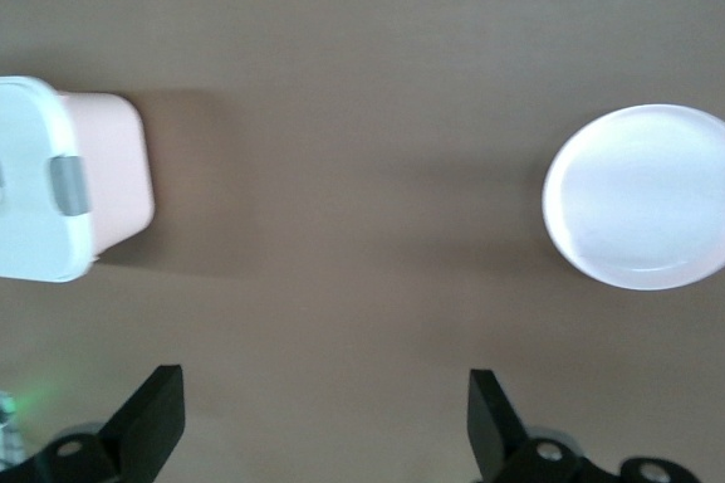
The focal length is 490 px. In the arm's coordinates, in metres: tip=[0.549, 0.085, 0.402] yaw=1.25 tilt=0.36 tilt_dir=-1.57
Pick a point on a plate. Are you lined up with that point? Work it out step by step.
Plate: at (652, 196)
Where the gripper would land: (473, 178)
Error right in the image ≈ 0.175 m
Error up in the image ≈ -0.010 m
Image right, in the arm's axes = (cos(yaw), sin(yaw)) = (cos(1.25), sin(1.25)) = (0.315, 0.949)
Image up, in the arm's axes = (-sin(yaw), cos(yaw)) = (-0.949, 0.315)
Move = error right · image right + error up · image up = 0.175 · (0.315, 0.949) + (-0.010) · (-0.949, 0.315) = (0.065, 0.163) m
Goal = tip + move = (0.549, 0.085) + (0.065, 0.163) = (0.614, 0.248) m
Length of the move = √(0.065² + 0.163²) = 0.175 m
Lined up (within 0.02 m)? 0.175 ≥ 0.02, so no
